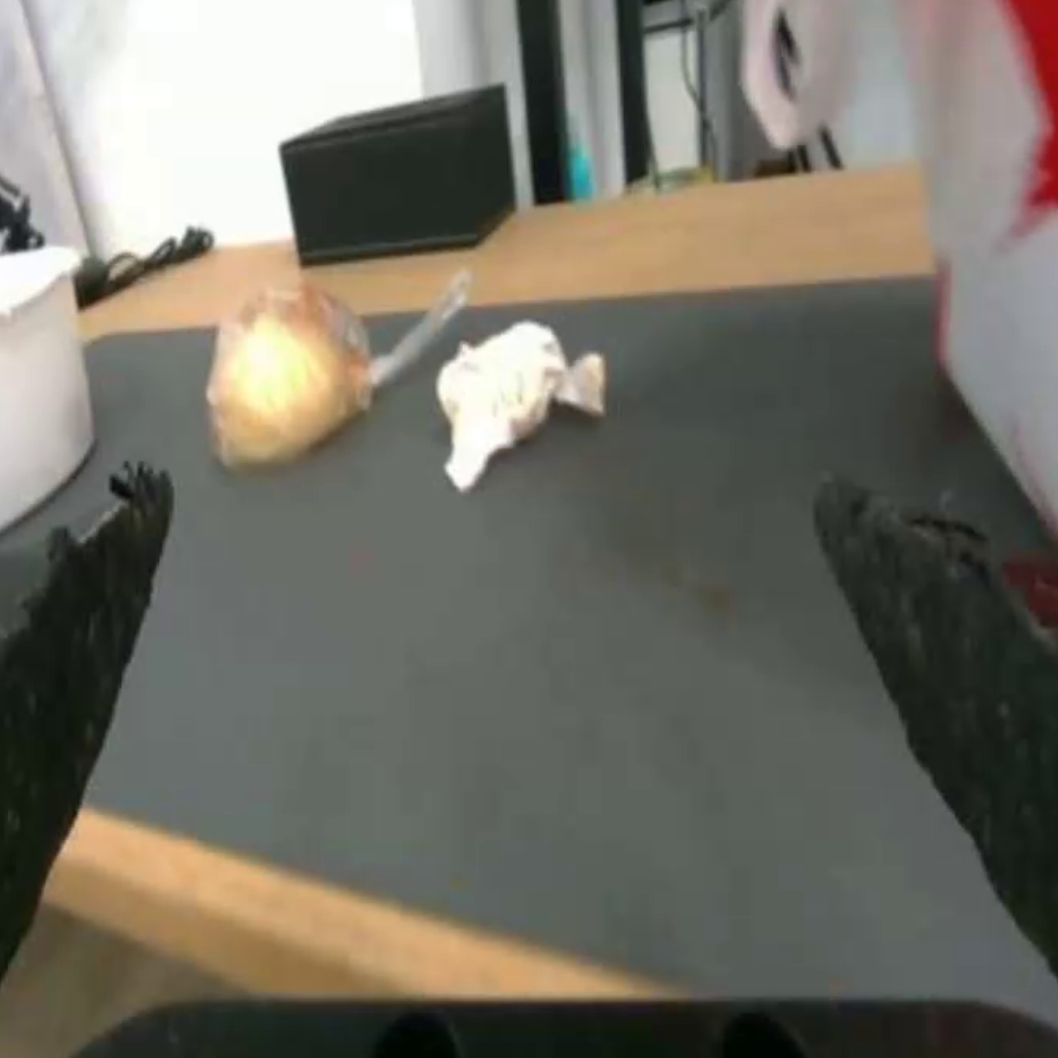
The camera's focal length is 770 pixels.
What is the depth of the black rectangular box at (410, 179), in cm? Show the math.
Actual size ≈ 22.2 cm
Edge pixels: (290, 204), (510, 160)
Size in pixels = √((510 − 290)² + (204 − 160)²) = 224 px
Distance from the camera = focal length × actual size / size in pixels = 770 × 22.2 / 224 = 76.3 cm
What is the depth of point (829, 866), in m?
0.193
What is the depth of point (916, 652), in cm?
9.5
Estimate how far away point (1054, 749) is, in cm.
7.7
